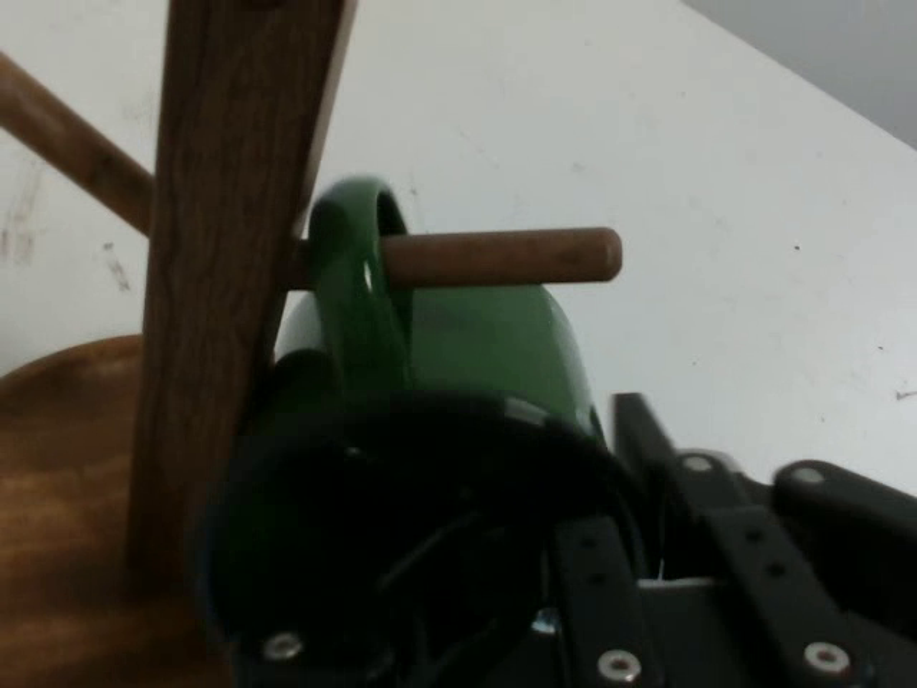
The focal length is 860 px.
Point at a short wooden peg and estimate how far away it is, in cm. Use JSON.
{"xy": [503, 257], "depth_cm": 15.4}
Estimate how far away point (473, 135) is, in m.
0.437
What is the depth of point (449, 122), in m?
0.436
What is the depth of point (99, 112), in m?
0.357
